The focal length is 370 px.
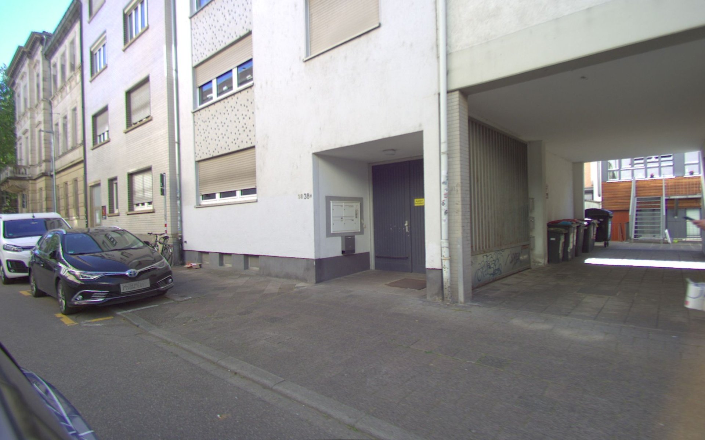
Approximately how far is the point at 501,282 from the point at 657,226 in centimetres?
1645

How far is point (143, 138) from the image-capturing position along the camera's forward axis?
13109 millimetres

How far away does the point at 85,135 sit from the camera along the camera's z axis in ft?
59.1

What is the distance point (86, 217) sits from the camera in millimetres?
17976

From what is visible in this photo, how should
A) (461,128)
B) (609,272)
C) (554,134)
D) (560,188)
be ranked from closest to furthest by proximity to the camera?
(461,128), (609,272), (554,134), (560,188)

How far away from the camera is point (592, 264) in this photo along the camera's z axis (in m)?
9.16

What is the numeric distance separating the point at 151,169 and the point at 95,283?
25.4 feet

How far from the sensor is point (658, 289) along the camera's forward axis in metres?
6.14

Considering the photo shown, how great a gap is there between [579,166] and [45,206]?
3014 cm

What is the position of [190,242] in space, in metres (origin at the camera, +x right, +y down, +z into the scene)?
(-4.90, 0.74, 11.44)

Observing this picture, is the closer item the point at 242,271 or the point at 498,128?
the point at 498,128

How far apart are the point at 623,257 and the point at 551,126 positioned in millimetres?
5114

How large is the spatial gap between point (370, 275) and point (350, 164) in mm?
2566

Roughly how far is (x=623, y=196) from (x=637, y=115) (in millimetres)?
14215

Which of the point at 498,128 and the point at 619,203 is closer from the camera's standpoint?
the point at 498,128

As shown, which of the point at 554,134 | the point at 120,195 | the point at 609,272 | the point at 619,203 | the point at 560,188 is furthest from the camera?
the point at 619,203

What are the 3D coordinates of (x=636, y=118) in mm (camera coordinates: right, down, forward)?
(6000, -2011, 7590)

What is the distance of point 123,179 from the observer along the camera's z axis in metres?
14.4

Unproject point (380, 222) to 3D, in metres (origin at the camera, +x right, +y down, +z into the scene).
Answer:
(0.83, 0.09, 8.98)

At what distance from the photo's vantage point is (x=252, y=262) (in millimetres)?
9446

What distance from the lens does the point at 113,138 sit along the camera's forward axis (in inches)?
599

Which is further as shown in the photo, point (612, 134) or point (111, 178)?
point (111, 178)

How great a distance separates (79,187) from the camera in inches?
779
